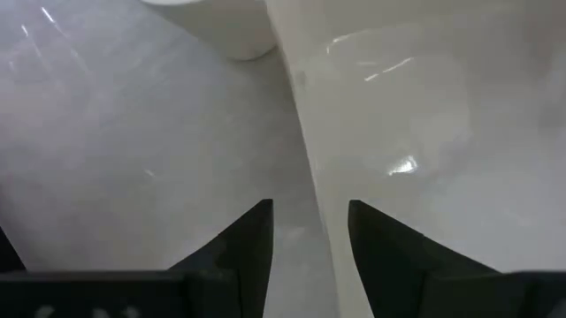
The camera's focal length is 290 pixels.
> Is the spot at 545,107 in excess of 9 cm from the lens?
yes
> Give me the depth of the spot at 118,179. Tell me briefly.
The depth of the spot at 118,179 is 18.7 cm.
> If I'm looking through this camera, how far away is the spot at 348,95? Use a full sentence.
The distance between the lens and the spot at 348,95 is 17.1 cm.
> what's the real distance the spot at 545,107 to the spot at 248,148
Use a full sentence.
From the spot at 545,107 to the spot at 248,148 it is 17.4 cm.
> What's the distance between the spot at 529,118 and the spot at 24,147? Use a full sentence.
The spot at 24,147 lies at a distance from the spot at 529,118 of about 31.8 cm.
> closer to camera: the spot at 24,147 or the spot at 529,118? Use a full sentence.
Looking at the spot at 24,147 and the spot at 529,118, the camera sits closer to the spot at 529,118.
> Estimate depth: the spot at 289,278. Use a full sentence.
The camera is separated from the spot at 289,278 by 18.1 cm.
